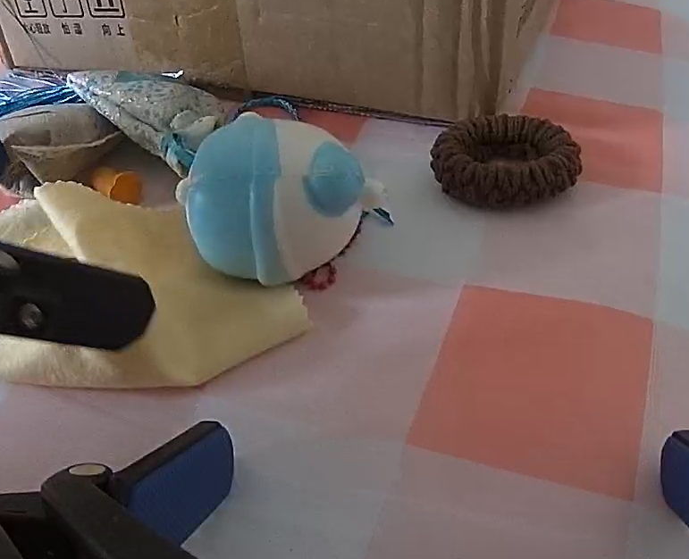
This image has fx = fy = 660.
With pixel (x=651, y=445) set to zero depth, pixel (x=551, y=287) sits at 0.04 m.
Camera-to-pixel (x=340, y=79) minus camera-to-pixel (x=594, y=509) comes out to 0.10 m.
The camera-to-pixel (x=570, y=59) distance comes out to 0.27 m.
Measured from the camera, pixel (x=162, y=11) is 0.24 m away.
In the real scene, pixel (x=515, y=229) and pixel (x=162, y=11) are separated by 0.16 m, point to point.
